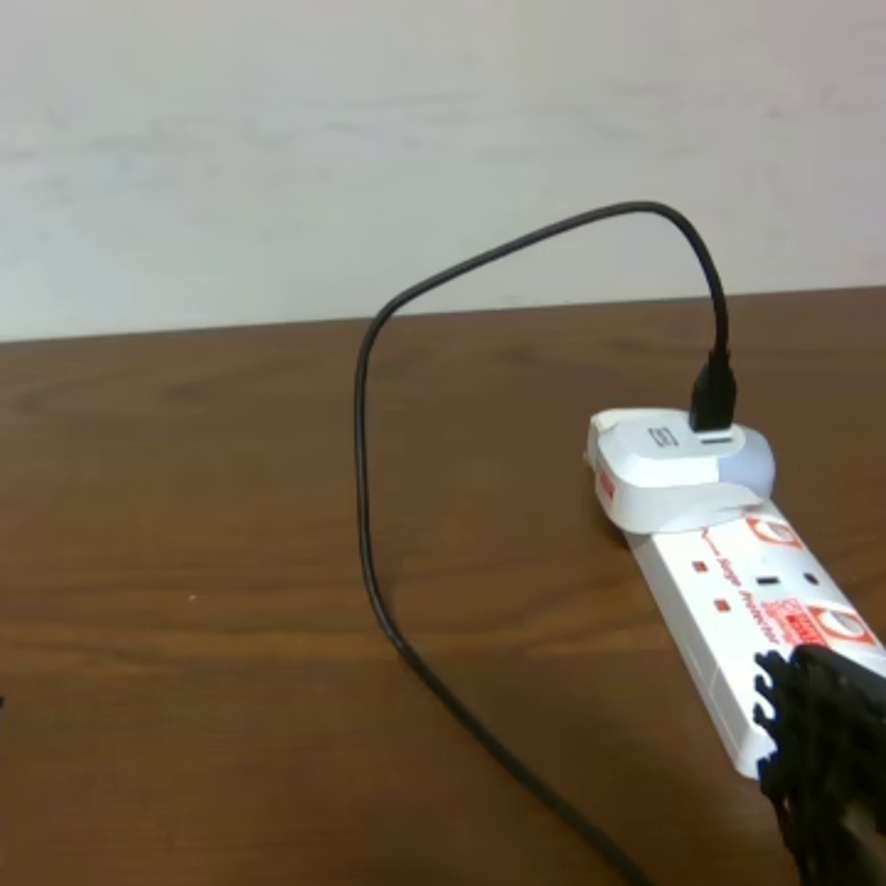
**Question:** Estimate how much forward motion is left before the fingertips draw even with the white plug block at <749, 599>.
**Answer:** 17.1 centimeters

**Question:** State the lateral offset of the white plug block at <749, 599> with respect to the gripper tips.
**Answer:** Right by 14.3 centimeters

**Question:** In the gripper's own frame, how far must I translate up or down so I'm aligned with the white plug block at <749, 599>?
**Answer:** Down by 10.4 centimeters

